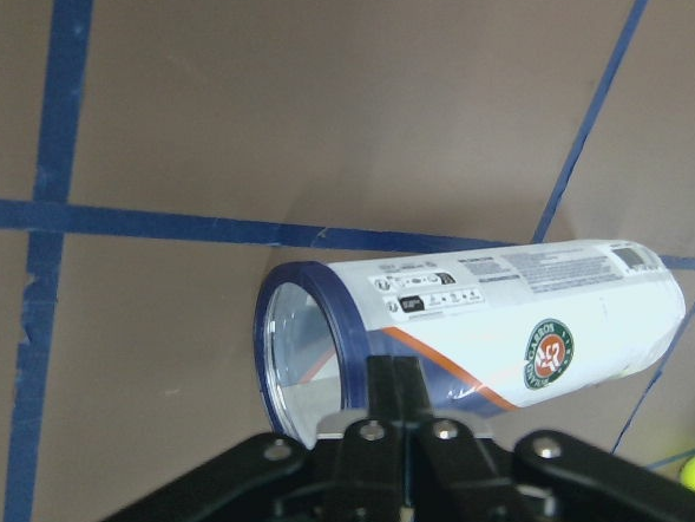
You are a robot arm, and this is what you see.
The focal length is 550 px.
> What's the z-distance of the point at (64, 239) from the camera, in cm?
18.1 cm
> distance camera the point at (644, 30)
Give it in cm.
27.5 cm
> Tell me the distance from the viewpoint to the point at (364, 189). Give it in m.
0.233 m
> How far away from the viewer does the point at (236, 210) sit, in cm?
20.7 cm
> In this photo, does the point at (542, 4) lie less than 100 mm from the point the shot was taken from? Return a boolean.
false
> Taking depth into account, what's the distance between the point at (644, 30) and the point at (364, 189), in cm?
17.3 cm
